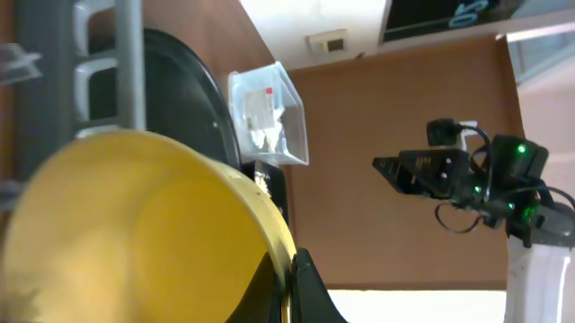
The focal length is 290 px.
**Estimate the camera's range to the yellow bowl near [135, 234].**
0.150 m

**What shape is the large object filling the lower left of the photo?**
It is rounded and curved, like the side of a bowl.

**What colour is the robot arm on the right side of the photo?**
Black

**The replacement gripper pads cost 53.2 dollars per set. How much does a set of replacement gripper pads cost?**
53.2 dollars

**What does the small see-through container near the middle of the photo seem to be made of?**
It seems to be made of clear plastic.

